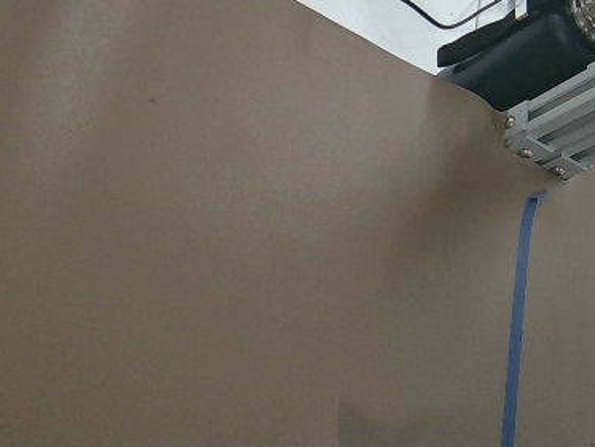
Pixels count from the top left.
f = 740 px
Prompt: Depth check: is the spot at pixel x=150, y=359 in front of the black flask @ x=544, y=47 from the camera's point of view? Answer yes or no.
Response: yes

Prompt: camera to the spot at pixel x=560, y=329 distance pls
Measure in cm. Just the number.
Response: 52.0

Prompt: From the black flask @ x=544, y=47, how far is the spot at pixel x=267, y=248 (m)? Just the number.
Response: 0.248

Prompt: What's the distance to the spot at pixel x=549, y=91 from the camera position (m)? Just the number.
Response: 0.512

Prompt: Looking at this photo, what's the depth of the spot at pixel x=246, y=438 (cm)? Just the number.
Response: 39.4

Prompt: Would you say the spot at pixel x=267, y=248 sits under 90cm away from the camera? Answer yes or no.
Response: yes

